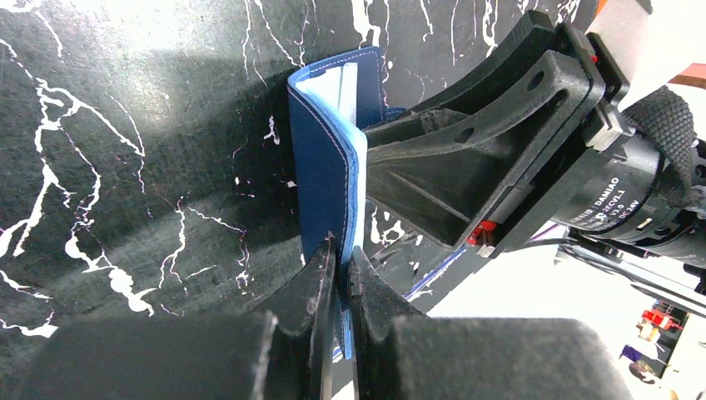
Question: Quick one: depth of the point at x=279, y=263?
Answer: Seen from the camera, the point at x=279, y=263 lies at a depth of 9.0 in.

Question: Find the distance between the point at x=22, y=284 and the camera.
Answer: The point at x=22, y=284 has a depth from the camera of 5.5 in.

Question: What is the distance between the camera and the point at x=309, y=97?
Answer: The point at x=309, y=97 is at a depth of 6.0 in.

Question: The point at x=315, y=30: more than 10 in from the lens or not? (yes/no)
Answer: No.

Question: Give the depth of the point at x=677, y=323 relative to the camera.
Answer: From the viewpoint of this photo, the point at x=677, y=323 is 110.2 in away.

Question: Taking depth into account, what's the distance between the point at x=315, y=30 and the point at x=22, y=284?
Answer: The distance of the point at x=315, y=30 from the point at x=22, y=284 is about 6.7 in.

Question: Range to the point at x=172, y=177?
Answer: The point at x=172, y=177 sits 6.4 in from the camera.

